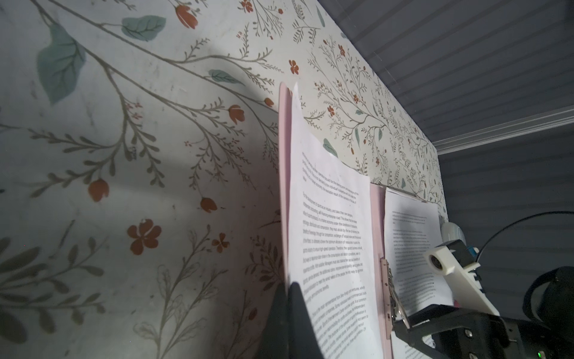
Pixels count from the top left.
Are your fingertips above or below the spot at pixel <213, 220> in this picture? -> below
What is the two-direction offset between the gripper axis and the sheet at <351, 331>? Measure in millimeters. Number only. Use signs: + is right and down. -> (+62, +117)
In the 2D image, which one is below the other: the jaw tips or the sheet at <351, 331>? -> the sheet at <351, 331>
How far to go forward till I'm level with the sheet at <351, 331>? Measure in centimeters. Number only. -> 4.8
